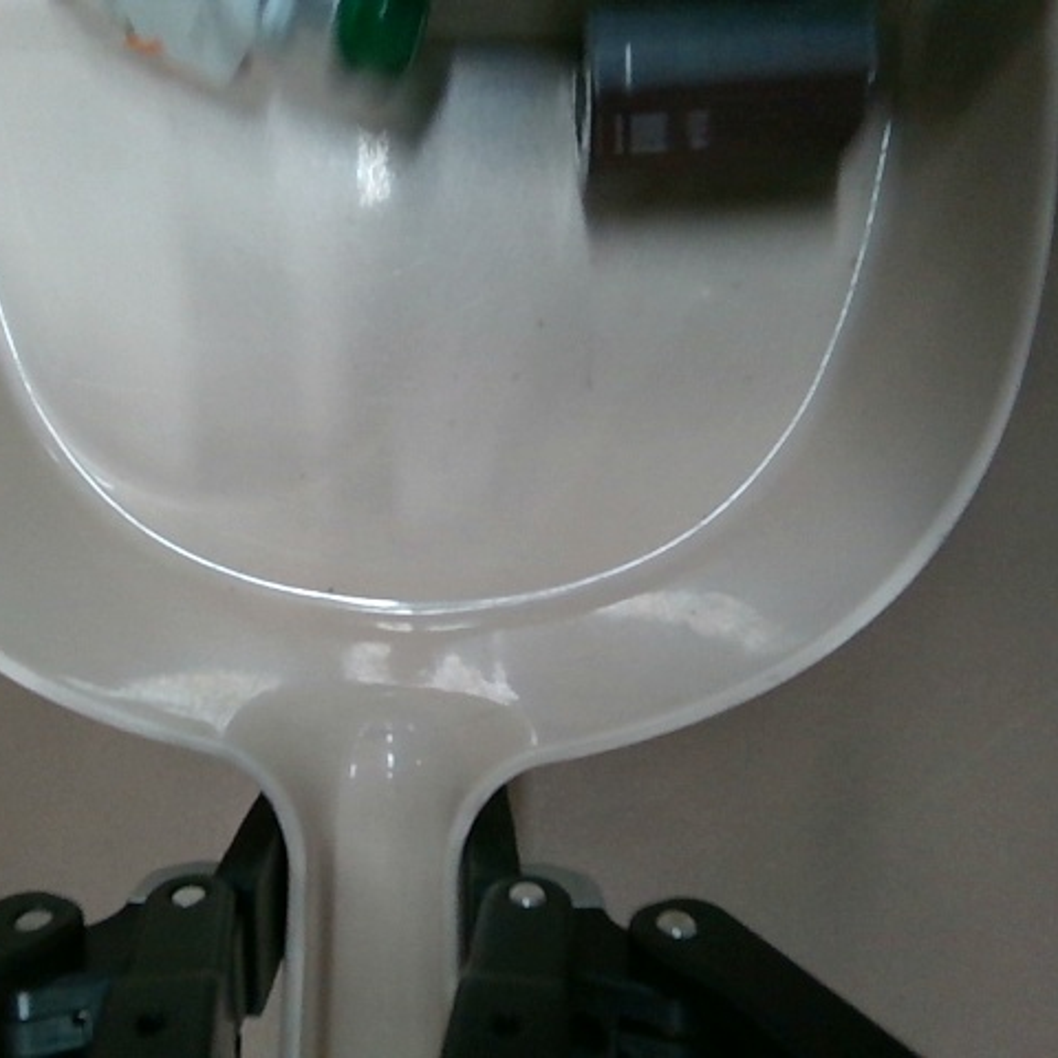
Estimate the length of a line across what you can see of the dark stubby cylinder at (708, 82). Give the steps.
Actual span ≈ 6.1 cm
Edges: (579, 88), (874, 76)
Span in the image = sqrt((874 - 579)^2 + (88 - 76)^2) = 295 px
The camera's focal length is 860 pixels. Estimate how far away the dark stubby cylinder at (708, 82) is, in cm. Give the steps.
Depth = focal length * actual span / span in the image = 860 * 6.1 / 295 = 17.8 cm
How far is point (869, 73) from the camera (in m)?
0.177
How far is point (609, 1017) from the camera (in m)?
0.107
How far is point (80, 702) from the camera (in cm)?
15.6
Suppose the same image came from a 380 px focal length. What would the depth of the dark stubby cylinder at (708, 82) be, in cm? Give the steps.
Depth = focal length * actual span / span in the image = 380 * 6.1 / 295 = 7.9 cm
